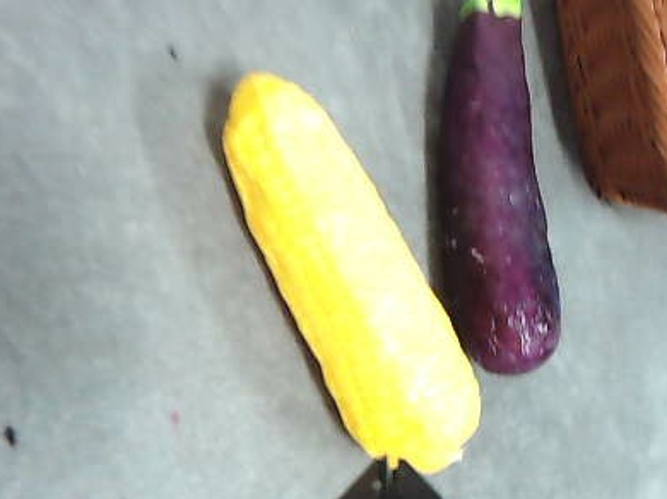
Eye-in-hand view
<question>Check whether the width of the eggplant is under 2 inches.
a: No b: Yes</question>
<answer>b</answer>
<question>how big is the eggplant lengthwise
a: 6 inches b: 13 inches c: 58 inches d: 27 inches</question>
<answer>a</answer>
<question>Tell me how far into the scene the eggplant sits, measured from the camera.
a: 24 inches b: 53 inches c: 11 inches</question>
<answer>c</answer>
